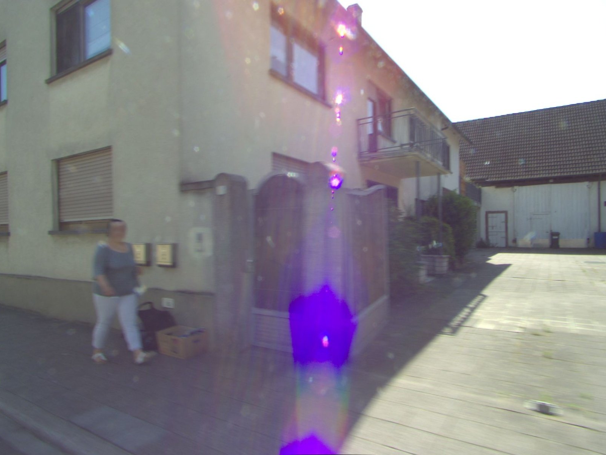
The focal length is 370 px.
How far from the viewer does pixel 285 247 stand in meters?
4.29

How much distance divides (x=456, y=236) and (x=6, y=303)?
40.3ft

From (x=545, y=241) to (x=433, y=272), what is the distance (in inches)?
590

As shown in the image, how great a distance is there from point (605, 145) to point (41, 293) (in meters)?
26.9

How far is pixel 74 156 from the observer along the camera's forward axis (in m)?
6.76

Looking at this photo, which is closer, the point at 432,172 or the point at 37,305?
the point at 37,305

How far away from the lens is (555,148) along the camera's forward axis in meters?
22.3

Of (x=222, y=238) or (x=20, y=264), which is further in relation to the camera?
(x=20, y=264)

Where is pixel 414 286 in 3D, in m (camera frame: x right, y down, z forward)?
(2.63, 1.34, 8.59)

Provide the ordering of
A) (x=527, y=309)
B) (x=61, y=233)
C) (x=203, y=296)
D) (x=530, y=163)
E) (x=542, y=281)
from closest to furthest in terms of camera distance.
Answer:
(x=203, y=296), (x=527, y=309), (x=61, y=233), (x=542, y=281), (x=530, y=163)

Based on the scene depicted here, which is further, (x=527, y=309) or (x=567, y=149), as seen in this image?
(x=567, y=149)

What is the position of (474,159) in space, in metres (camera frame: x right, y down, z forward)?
(11.70, -4.45, 24.72)

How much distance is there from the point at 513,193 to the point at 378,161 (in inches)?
685

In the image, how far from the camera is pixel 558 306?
6.47 meters

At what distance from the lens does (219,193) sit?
4518 millimetres

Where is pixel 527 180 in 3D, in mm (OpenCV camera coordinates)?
(13522, -2731, 21645)

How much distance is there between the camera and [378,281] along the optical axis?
200 inches

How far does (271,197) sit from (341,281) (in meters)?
1.31

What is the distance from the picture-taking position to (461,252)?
1258cm

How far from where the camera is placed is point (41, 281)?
7.23 metres

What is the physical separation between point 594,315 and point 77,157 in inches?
358

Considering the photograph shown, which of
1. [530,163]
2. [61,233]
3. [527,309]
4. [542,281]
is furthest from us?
[530,163]

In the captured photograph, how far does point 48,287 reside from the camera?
7.06m
